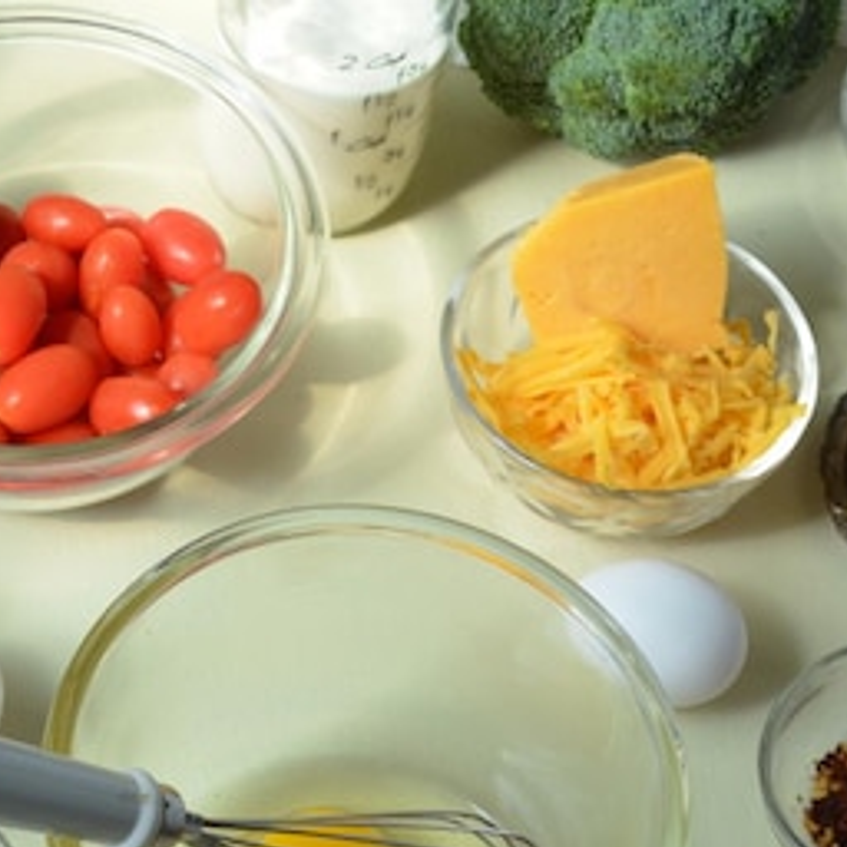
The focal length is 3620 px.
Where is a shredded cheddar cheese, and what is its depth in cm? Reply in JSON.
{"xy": [636, 405], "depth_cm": 116.9}
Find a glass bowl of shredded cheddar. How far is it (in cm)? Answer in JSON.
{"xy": [626, 401], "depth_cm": 116.6}
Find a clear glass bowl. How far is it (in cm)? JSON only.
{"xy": [358, 732], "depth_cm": 112.0}
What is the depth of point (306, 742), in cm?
111.9
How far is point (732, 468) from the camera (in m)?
1.173
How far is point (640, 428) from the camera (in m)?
1.162
